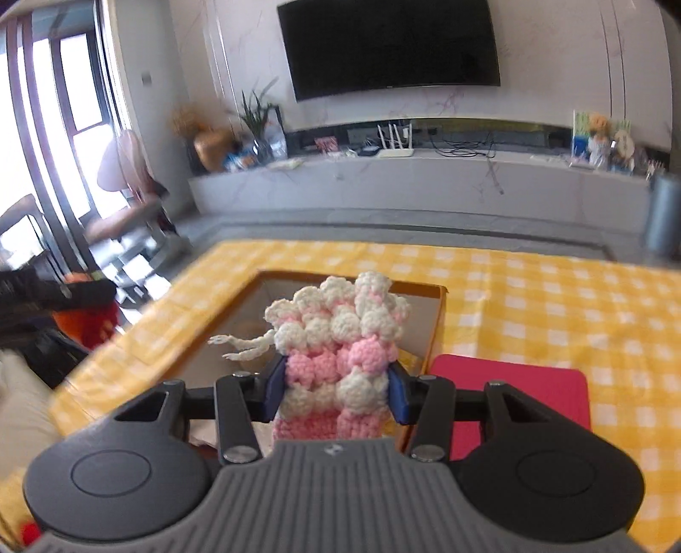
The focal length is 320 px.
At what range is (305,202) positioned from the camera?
1.955 metres

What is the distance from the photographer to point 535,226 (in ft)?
4.450

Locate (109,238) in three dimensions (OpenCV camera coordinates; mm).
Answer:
(-1158, -250, 1317)

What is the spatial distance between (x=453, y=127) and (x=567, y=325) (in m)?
1.568

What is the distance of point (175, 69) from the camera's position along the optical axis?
1.896 metres

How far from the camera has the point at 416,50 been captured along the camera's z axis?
1275 millimetres

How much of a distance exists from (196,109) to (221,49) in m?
0.560

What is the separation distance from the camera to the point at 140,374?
42.0cm

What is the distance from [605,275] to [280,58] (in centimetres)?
206.8

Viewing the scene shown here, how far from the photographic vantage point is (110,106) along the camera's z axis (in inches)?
67.55

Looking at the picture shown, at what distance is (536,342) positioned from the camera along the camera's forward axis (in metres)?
0.340

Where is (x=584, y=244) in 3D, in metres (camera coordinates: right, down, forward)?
(1.169, -0.205, 1.162)

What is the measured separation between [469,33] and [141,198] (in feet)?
6.533

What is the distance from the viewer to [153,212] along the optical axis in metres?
1.506

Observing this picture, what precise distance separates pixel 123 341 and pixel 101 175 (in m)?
1.523

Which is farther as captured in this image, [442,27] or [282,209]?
[282,209]

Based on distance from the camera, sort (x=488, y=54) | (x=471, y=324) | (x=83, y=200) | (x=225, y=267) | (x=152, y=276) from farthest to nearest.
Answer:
(x=83, y=200) → (x=152, y=276) → (x=488, y=54) → (x=225, y=267) → (x=471, y=324)

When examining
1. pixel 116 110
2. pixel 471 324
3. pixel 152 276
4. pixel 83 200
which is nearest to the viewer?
pixel 471 324

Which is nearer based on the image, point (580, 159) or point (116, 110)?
point (580, 159)

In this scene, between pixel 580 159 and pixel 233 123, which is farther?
pixel 233 123

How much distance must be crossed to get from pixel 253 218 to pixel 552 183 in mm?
1797

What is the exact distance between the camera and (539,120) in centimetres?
129.5

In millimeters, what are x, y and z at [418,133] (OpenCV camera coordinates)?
(470, -882, 1639)
